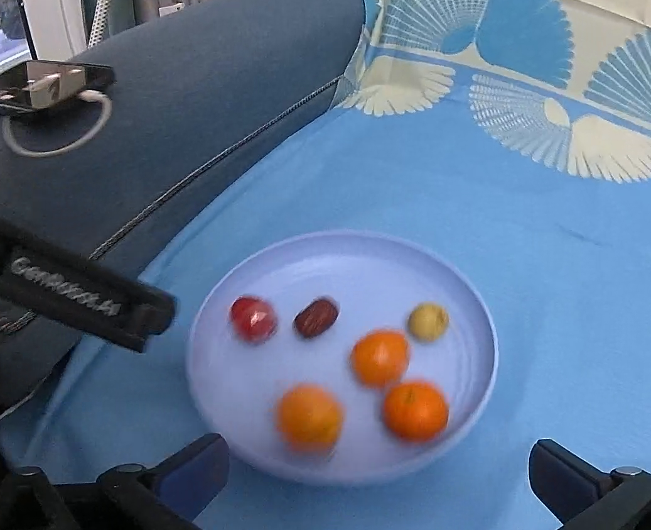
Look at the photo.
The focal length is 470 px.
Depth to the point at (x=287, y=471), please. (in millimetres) approx. 238 millimetres
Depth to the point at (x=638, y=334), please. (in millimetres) approx. 307 millimetres
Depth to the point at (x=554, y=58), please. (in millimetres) approx. 534 millimetres
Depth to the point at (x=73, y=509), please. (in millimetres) approx. 74 millimetres
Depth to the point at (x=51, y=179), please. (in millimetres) approx. 297 millimetres
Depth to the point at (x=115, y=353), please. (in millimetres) approx. 320 millimetres
